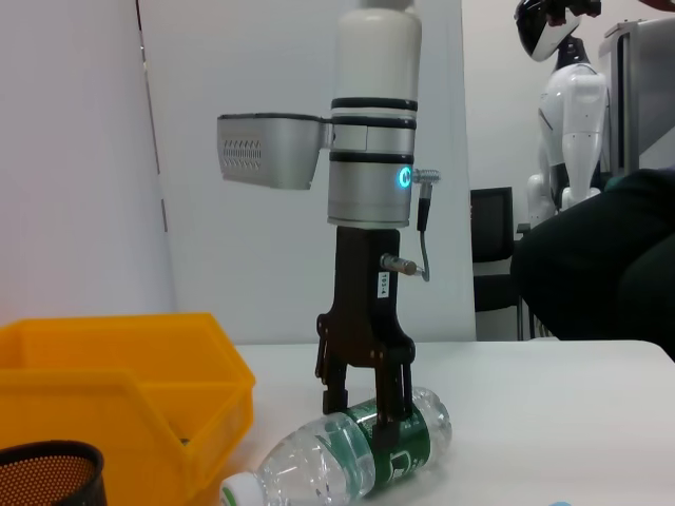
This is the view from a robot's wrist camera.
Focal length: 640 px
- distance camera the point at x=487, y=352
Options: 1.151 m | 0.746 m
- 0.746 m
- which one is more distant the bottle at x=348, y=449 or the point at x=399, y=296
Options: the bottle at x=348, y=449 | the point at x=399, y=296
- the point at x=399, y=296
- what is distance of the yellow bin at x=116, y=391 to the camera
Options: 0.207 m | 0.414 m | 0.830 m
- 0.414 m
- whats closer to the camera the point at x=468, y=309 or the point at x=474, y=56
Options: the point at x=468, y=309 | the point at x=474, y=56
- the point at x=468, y=309
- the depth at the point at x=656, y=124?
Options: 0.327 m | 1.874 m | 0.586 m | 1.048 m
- 1.874 m
